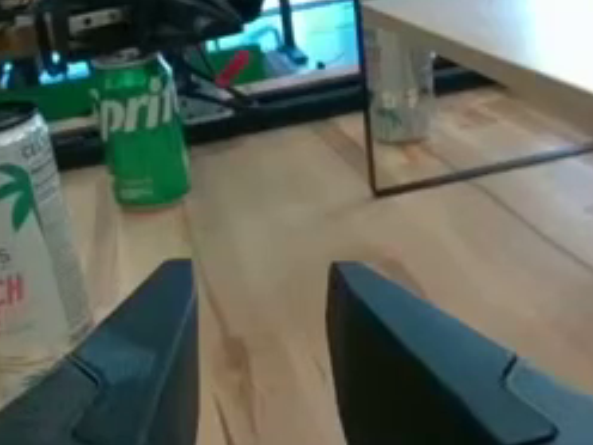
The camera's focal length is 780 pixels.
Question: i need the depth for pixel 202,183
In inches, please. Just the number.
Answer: 26.0

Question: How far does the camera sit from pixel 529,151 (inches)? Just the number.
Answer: 25.2

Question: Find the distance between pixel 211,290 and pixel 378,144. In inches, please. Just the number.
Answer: 10.1

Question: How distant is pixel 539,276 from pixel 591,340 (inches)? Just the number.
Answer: 2.7

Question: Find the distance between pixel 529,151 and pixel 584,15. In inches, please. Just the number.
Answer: 9.5

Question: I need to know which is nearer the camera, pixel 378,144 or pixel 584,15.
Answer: pixel 584,15

